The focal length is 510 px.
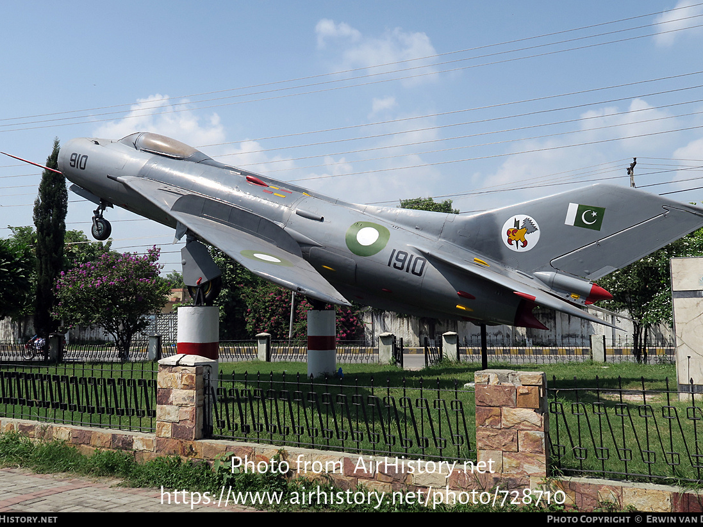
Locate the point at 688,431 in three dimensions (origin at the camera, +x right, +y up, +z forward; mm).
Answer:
(5622, -2802, 8314)

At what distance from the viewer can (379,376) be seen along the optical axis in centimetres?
1626

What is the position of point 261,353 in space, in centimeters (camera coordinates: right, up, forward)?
(-433, -434, 2454)

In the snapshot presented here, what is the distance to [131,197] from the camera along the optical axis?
47.8 feet

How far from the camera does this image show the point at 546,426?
619cm

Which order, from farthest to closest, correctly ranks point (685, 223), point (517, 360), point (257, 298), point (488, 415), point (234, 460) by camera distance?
point (257, 298)
point (517, 360)
point (685, 223)
point (234, 460)
point (488, 415)

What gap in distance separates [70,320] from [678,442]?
27875mm

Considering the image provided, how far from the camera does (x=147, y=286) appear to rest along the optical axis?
26.4 m

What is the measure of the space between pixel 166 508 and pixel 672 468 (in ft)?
20.9

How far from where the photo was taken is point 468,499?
6188mm

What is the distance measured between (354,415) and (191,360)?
342 centimetres

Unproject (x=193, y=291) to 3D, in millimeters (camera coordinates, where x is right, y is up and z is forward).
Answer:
(-3838, -672, 12409)

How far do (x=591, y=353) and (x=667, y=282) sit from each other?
451 centimetres

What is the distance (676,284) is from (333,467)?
9.31m

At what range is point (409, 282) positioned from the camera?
11.8m

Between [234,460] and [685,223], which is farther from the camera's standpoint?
[685,223]

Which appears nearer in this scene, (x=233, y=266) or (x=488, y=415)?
(x=488, y=415)

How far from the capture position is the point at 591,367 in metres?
18.5

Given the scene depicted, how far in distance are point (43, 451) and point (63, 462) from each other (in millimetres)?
510

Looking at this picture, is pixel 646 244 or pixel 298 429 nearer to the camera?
pixel 298 429

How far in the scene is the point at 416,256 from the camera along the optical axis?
1181 centimetres

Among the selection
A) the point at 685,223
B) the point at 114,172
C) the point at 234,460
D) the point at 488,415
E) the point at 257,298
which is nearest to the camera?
the point at 488,415

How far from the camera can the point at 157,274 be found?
27457 mm
